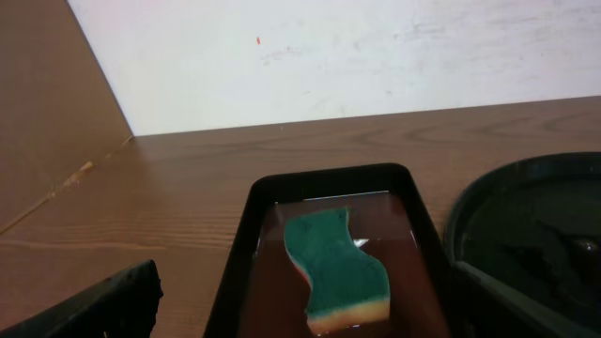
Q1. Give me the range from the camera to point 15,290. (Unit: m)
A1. roughly 0.342 m

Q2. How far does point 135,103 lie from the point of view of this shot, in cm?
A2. roughly 66.3 cm

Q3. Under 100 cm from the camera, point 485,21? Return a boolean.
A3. true

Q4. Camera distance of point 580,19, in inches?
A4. roughly 18.5 in

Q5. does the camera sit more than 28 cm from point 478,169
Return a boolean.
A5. true

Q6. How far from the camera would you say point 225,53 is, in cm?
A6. roughly 57.4 cm

